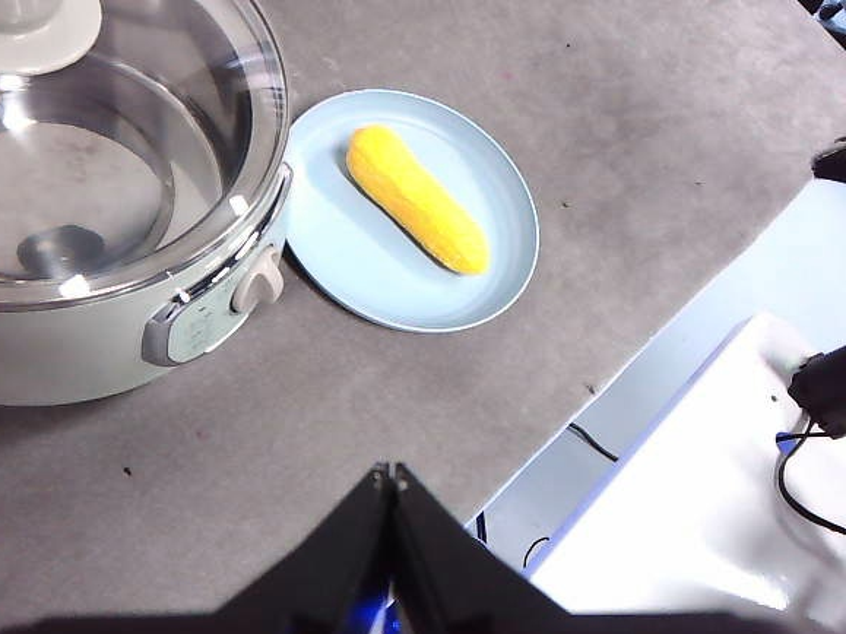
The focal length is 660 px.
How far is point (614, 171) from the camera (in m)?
0.58
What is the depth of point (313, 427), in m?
0.41
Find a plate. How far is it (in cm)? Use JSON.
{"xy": [351, 247], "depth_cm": 46.5}
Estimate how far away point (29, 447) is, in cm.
36.1
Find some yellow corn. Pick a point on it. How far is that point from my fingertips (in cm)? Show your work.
Where the fingertips would meet: at (388, 485), depth ≈ 13.3 cm
Yellow corn: at (383, 164), depth ≈ 46.4 cm
Forward = object depth - fingertip depth = 46.4 - 13.3 = 33.1 cm
Right of the fingertips ≈ -0.4 cm
Down from the fingertips ≈ -15.8 cm
Total distance = √(forward² + right² + down²) = √(33.1² + (-0.4)² + (-15.8)²) = 36.7 cm
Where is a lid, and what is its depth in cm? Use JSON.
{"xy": [67, 186], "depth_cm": 38.6}
